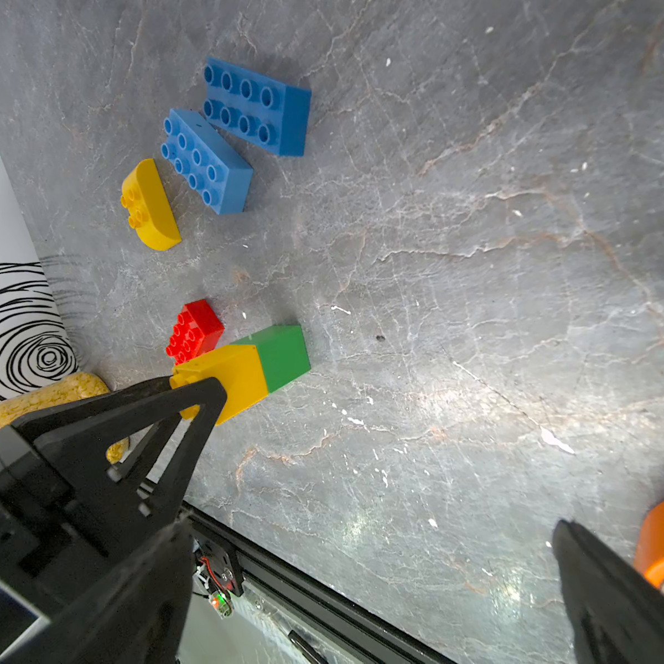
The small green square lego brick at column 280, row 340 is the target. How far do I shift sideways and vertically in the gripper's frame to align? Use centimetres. 6.3 cm to the left, 2.5 cm down
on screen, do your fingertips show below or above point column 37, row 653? Above
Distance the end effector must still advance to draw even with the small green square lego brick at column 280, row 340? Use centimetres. Approx. 15.2 cm
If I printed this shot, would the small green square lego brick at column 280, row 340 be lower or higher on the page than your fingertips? Higher
